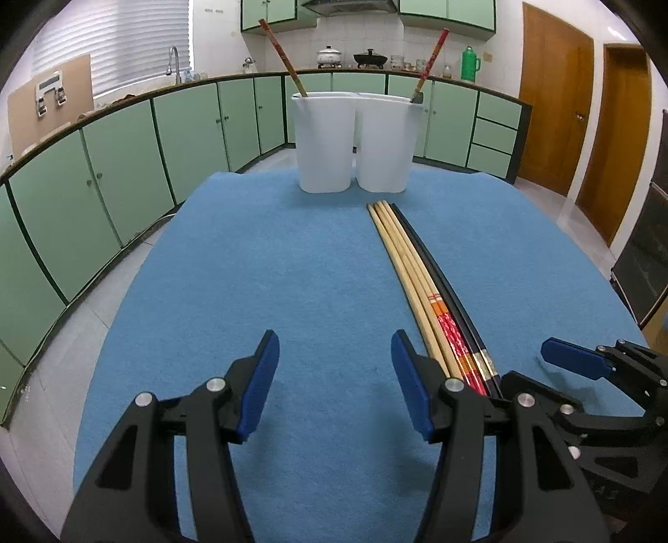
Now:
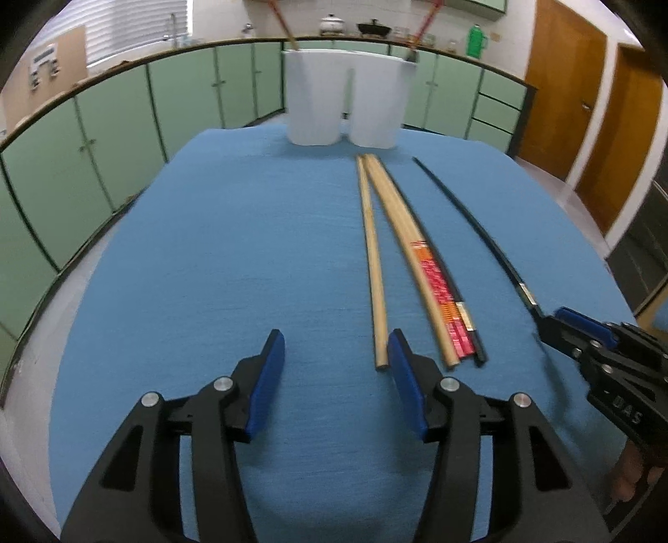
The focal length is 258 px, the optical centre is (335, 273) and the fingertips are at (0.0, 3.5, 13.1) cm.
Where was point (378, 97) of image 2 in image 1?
[387, 141]
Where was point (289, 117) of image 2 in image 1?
[297, 159]
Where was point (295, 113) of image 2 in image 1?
[306, 160]
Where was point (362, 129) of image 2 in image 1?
[372, 174]
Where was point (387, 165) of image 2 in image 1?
[402, 213]
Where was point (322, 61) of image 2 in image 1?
[331, 106]
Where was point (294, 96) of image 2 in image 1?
[304, 142]
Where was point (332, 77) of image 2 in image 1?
[340, 122]
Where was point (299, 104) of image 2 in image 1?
[310, 150]
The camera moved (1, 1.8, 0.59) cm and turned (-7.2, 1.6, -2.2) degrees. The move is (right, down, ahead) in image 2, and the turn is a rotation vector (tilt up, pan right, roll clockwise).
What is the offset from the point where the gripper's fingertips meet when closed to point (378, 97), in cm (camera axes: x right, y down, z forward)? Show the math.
In image 1: (387, 141)
Lens distortion: too large to triangulate
Depth by eye ≈ 23.8 cm
Right of the camera ≈ 4.8 cm
Down from the camera ≈ -19.8 cm
Offset = (right, down, depth) - fingertips = (4.8, -19.8, 23.8) - (0.0, 3.5, 13.1) = (4.8, -23.3, 10.7) cm
Between the fingers? no
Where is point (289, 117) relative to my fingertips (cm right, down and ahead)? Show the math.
In image 1: (297, 159)
Lens distortion: too large to triangulate
Depth by eye ≈ 25.8 cm
Right of the camera ≈ -5.4 cm
Down from the camera ≈ -18.3 cm
Offset = (right, down, depth) - fingertips = (-5.4, -18.3, 25.8) - (0.0, 3.5, 13.1) = (-5.4, -21.8, 12.7) cm
Between the fingers? no
